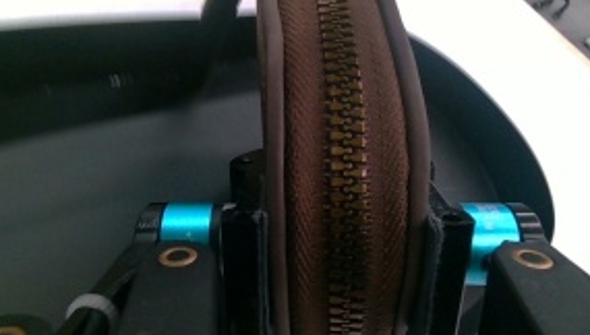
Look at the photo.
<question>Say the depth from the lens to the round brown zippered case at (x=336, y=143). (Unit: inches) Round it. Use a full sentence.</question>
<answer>The camera sees the round brown zippered case at (x=336, y=143) at a depth of 3 inches.</answer>
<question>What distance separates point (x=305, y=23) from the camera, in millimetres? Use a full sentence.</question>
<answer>The depth of point (x=305, y=23) is 84 millimetres.</answer>
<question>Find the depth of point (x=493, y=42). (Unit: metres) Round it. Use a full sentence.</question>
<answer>Point (x=493, y=42) is at a depth of 0.40 metres.</answer>
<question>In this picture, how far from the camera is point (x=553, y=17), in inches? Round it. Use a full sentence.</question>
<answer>Point (x=553, y=17) lies at roughly 112 inches from the camera.</answer>
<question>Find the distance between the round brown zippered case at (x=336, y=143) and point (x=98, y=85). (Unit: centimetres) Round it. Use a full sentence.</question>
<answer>The Euclidean distance from the round brown zippered case at (x=336, y=143) to point (x=98, y=85) measures 13 centimetres.</answer>
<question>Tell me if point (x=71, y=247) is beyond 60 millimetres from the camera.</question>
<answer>yes</answer>
